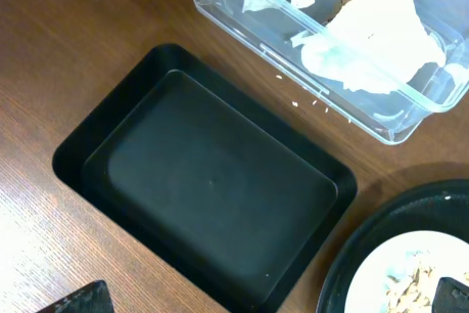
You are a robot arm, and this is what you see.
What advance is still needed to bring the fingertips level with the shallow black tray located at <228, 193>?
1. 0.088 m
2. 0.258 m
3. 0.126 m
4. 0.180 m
2
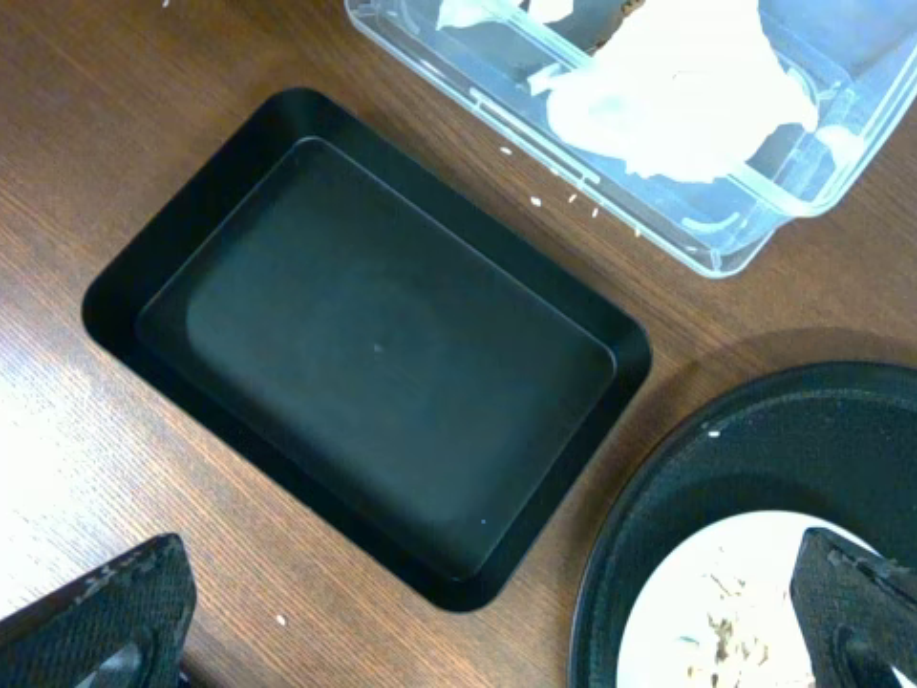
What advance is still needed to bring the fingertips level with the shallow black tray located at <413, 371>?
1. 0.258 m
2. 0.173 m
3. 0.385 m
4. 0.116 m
1
